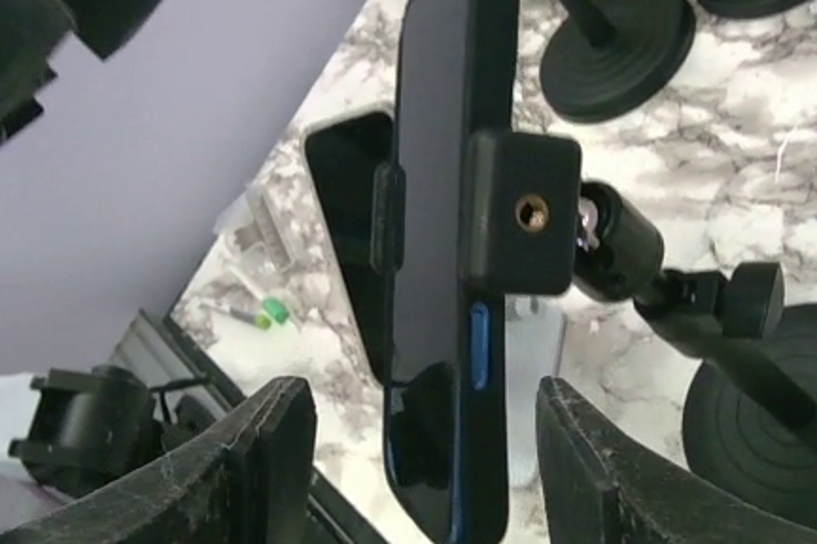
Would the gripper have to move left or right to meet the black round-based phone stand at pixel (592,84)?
right
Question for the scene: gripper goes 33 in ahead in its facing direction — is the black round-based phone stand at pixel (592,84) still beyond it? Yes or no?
No
